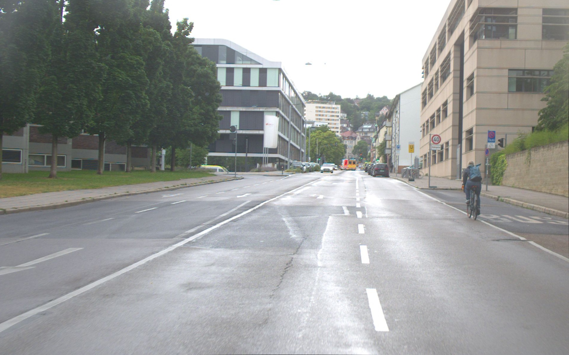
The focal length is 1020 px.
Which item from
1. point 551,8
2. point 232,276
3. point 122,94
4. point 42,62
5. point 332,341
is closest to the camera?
point 332,341

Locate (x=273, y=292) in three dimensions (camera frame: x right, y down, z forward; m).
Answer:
(-0.10, 1.35, 11.63)

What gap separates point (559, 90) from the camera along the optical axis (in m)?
63.7

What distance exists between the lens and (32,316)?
980 cm

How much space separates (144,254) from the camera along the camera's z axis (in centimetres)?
1593

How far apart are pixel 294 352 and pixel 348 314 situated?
7.19 feet

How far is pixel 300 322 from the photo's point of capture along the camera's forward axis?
9.51 m

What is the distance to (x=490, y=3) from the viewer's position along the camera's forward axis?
7490 centimetres

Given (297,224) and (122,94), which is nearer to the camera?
(297,224)

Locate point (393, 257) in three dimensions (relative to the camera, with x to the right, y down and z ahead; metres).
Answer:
(1.74, 1.31, 15.98)

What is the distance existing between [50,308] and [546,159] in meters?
45.7

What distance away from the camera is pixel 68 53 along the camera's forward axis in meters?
56.4

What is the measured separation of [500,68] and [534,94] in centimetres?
308

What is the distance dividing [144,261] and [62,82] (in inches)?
1679

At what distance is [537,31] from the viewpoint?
74556mm

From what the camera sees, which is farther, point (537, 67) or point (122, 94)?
point (537, 67)

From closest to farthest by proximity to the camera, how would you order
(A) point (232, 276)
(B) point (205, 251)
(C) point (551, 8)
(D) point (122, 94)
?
(A) point (232, 276) < (B) point (205, 251) < (D) point (122, 94) < (C) point (551, 8)

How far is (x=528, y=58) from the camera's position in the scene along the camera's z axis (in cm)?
7454

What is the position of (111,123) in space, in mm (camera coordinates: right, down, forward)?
(-11317, -3305, 67162)

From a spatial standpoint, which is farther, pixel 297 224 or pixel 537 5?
pixel 537 5

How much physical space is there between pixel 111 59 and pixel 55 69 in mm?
10637

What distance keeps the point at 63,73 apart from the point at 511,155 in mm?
28491

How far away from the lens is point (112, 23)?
6737 cm
